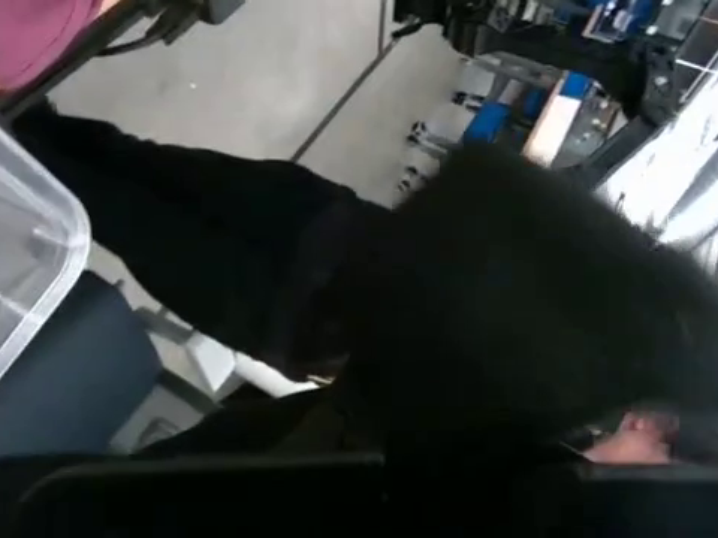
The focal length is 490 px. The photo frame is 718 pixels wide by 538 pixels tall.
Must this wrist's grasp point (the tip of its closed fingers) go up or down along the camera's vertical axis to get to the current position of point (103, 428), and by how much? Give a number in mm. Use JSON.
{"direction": "down", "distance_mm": 350}

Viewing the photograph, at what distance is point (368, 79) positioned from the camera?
3.11m

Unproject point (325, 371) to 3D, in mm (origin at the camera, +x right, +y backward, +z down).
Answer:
(-56, -791, 168)

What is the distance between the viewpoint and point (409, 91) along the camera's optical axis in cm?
392.2

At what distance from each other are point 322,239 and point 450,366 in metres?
0.69

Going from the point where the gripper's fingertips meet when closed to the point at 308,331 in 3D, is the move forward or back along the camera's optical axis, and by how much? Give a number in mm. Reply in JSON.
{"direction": "forward", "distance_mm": 639}

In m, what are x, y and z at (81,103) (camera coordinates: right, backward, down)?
(-0.759, -1.300, -0.452)

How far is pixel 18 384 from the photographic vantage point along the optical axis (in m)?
0.80

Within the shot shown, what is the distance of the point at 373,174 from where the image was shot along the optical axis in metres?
4.02

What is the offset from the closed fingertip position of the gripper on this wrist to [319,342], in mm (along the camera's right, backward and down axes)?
(-70, -644, 95)

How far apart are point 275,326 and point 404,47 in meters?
3.10

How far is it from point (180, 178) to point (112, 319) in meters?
0.35

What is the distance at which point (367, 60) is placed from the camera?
9.726 feet

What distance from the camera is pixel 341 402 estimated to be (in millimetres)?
75

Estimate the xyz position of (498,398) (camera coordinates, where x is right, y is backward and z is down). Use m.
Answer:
(0.019, -0.065, 0.017)

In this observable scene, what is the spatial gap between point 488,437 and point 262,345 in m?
0.76

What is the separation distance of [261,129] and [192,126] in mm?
477

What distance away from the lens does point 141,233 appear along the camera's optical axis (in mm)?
822

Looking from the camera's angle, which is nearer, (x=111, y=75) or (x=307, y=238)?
(x=307, y=238)

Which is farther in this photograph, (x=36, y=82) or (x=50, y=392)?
(x=50, y=392)

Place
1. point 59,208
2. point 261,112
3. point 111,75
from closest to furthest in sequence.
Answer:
point 59,208
point 111,75
point 261,112

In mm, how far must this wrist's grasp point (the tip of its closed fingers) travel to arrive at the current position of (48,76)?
346

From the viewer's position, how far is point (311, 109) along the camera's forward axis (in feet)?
8.49

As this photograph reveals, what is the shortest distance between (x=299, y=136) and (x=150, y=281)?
1.89m

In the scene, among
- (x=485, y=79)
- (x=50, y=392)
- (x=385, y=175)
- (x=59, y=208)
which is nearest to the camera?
(x=59, y=208)

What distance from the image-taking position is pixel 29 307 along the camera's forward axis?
207mm

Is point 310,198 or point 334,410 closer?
point 334,410
